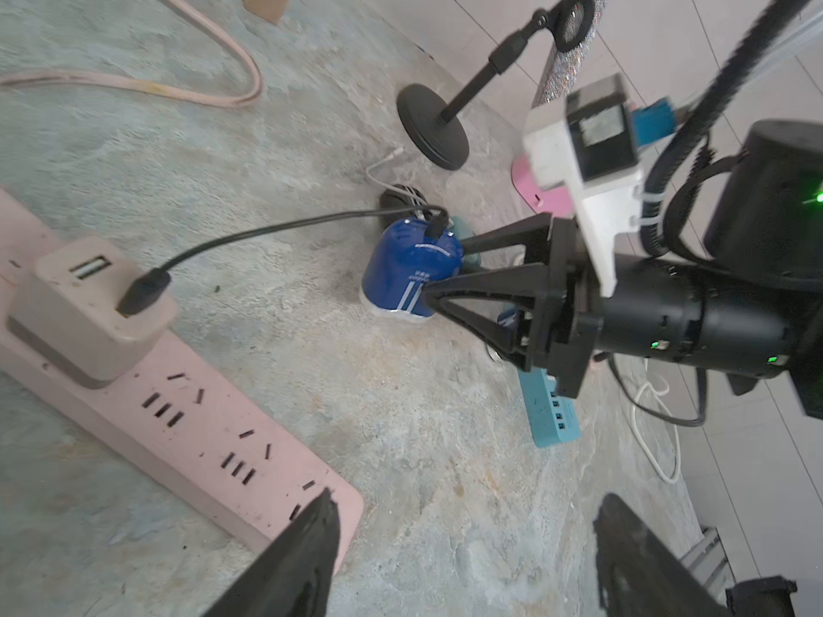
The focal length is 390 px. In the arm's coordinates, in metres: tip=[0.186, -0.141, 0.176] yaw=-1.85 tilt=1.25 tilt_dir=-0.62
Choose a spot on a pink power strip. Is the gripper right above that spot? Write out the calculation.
Pink power strip: pixel (170, 413)
Spot straight below the gripper: (231, 551)
Gap right in the picture: about -0.047 m
Gap up in the picture: about 0.051 m
Picture right, in the arm's axes = (cos(yaw), sin(yaw)) = (cos(-1.85), sin(-1.85)) = (-0.276, -0.961)
Picture up, in the arm's axes = (-sin(yaw), cos(yaw)) = (0.961, -0.276)
Move = gap right * picture right + gap up * picture up = -0.047 * (-0.276, -0.961) + 0.051 * (0.961, -0.276) = (0.062, 0.031) m
Target = tip + move = (0.186, -0.141) + (0.062, 0.031) = (0.248, -0.110) m
Length of the move = sqrt(0.062^2 + 0.031^2) = 0.069 m
Lined up (within 0.02 m)? 0.069 >= 0.02, so no
